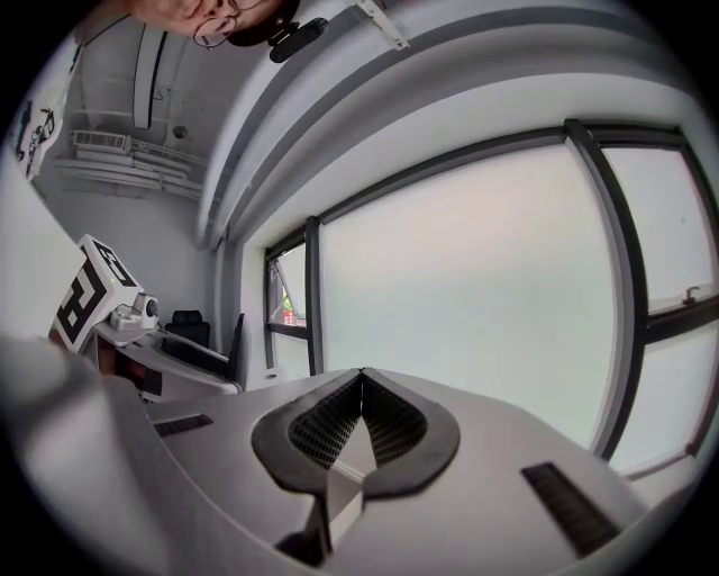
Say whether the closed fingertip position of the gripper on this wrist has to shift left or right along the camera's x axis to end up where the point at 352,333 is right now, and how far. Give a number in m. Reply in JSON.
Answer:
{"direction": "left", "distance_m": 0.060}

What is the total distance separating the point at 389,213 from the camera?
3.000 feet

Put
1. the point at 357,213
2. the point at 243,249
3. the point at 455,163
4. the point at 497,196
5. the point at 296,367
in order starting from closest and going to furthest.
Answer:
the point at 497,196 → the point at 455,163 → the point at 357,213 → the point at 296,367 → the point at 243,249

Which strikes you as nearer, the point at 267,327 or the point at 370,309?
the point at 370,309

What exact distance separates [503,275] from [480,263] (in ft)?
0.351

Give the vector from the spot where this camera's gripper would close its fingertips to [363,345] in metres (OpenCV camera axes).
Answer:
(0.010, 0.292, 0.879)

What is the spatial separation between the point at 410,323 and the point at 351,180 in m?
0.839

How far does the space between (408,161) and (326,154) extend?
0.425 metres

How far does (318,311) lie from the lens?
46.91 inches

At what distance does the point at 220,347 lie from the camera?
1686 millimetres

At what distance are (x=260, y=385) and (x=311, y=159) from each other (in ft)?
3.894

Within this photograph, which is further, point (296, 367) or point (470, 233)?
point (296, 367)

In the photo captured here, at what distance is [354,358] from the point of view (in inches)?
40.36

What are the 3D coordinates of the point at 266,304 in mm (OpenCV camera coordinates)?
(-1070, 179, 1741)

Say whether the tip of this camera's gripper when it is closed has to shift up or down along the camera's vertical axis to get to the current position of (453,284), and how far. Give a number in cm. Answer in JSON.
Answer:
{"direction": "up", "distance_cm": 7.1}

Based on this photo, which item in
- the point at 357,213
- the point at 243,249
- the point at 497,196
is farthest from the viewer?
the point at 243,249

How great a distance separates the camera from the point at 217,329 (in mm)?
1735

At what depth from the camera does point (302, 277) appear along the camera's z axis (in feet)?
4.999

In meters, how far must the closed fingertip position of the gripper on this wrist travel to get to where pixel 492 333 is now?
0.730

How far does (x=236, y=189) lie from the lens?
99.5 centimetres

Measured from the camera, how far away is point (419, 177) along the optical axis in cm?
78.1

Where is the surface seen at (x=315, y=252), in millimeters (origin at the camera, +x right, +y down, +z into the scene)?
(-354, -264, 1219)

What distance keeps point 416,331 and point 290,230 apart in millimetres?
1330

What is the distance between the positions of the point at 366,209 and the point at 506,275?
2.749ft

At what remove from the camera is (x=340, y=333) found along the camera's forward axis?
1.104m

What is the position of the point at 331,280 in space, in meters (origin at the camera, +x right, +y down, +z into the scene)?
(-0.217, -0.053, 1.176)

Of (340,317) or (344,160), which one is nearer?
(344,160)
